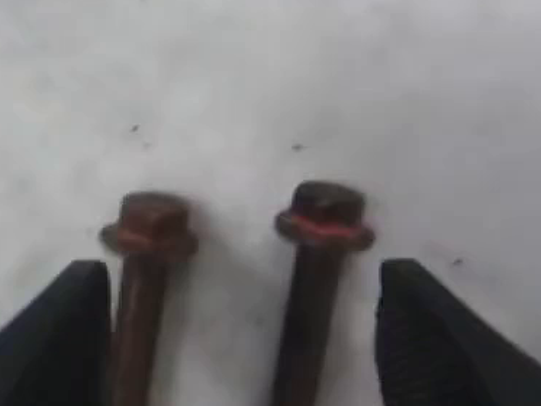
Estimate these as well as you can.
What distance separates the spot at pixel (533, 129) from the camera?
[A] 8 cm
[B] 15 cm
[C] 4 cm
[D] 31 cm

B

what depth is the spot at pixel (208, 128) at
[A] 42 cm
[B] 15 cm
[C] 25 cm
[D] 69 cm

B

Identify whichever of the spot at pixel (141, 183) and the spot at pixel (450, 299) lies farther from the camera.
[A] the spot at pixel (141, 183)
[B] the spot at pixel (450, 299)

A

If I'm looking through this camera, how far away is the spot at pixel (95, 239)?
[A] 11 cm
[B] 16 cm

B

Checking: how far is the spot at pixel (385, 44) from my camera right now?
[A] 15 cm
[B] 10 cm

A

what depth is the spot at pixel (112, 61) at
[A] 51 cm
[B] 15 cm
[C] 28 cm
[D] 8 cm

B

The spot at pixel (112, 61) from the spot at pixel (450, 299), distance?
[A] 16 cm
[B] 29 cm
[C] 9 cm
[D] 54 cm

C

